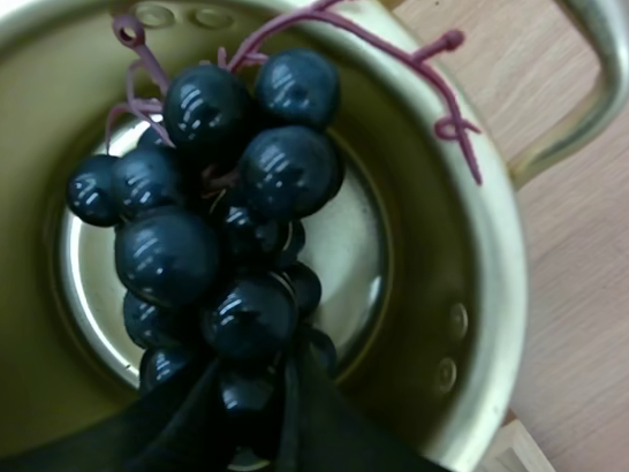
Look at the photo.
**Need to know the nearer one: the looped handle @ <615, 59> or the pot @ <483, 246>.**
looped handle

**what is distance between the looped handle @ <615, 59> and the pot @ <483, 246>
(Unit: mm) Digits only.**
43

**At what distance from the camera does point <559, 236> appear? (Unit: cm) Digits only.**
17.5

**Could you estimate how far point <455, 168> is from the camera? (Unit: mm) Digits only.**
100

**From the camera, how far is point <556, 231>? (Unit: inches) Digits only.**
6.9

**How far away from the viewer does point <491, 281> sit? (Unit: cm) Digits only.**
10.1

